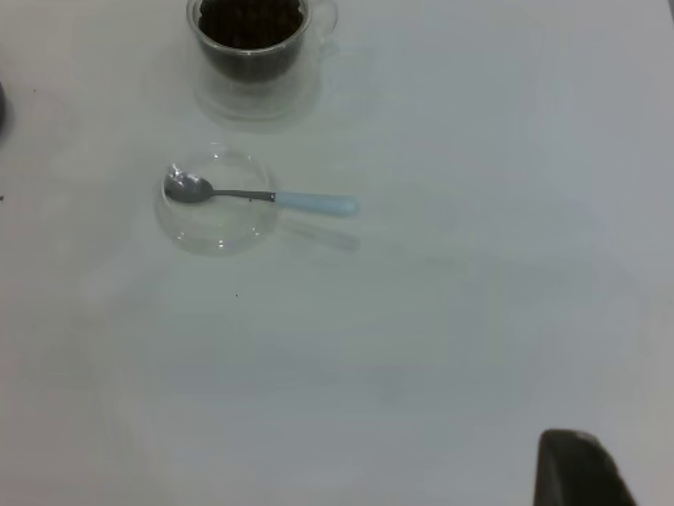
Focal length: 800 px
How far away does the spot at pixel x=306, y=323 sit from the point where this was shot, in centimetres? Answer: 51.3 centimetres
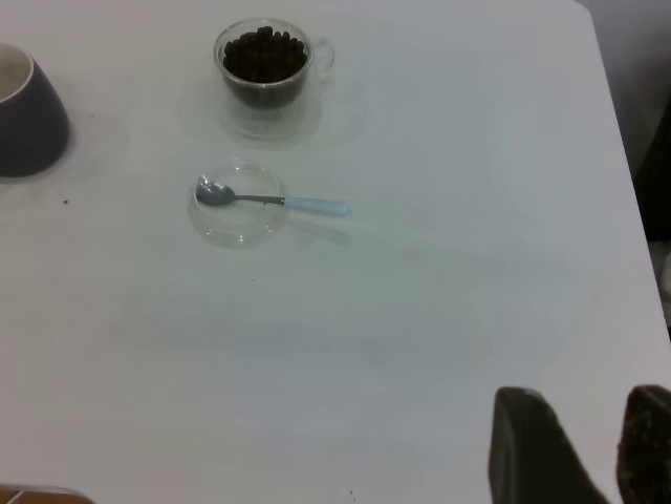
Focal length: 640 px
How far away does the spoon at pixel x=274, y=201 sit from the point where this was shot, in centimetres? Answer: 56.5 centimetres
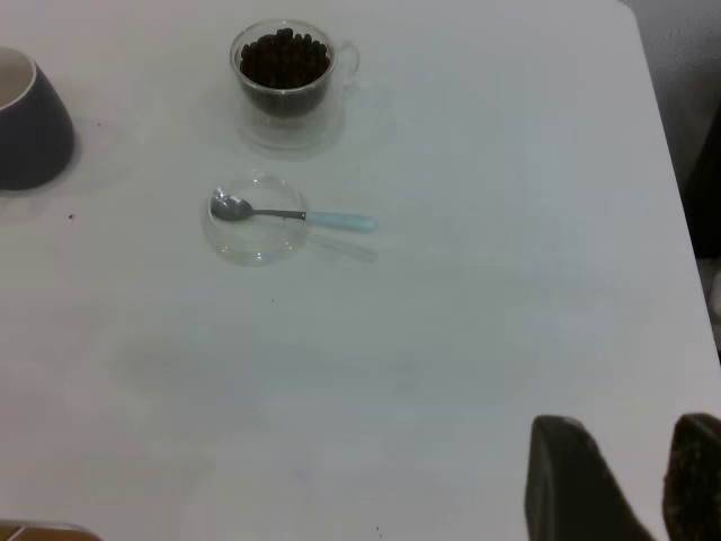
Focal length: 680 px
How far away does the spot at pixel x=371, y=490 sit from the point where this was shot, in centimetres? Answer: 45.0 centimetres
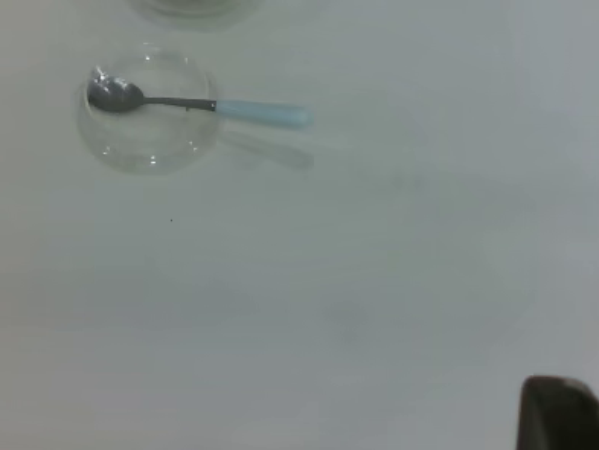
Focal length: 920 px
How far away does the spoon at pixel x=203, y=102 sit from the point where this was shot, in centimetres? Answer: 56.1 centimetres
